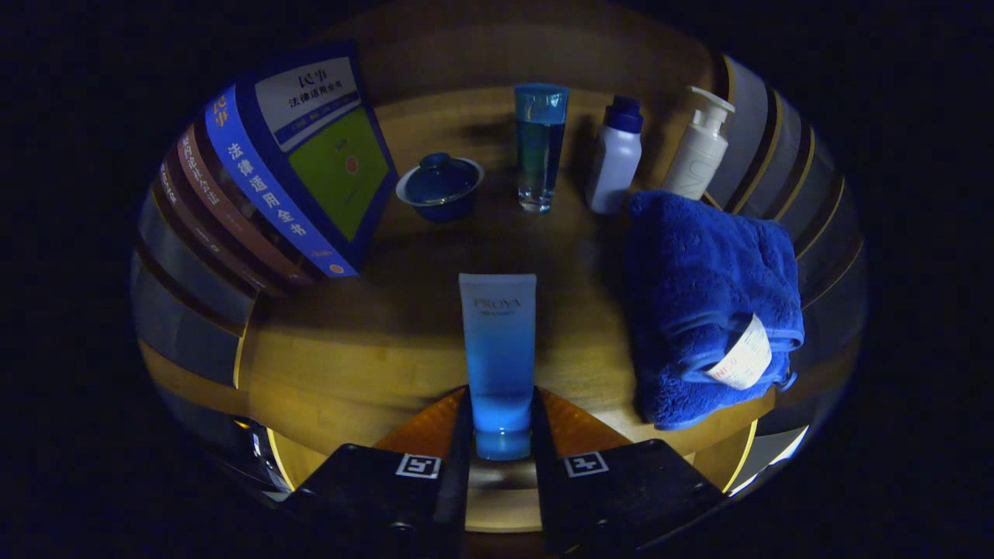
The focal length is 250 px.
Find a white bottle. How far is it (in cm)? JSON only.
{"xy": [616, 154], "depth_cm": 15.0}
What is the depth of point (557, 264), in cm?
20.7
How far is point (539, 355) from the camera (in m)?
0.171
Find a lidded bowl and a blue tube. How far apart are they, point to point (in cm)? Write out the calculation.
Lidded bowl: pixel (440, 185), depth ≈ 19.5 cm
Blue tube: pixel (498, 358), depth ≈ 11.0 cm
Gap across the image ≈ 14.7 cm
Depth gap = 19.5 − 11.0 = 8.5 cm
Straight-line distance = √(gap across the image² + depth gap²) = √(14.7² + 8.5²) = 17.0 cm
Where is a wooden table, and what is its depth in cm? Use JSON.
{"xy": [349, 365], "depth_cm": 17.1}
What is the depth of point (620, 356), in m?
0.166
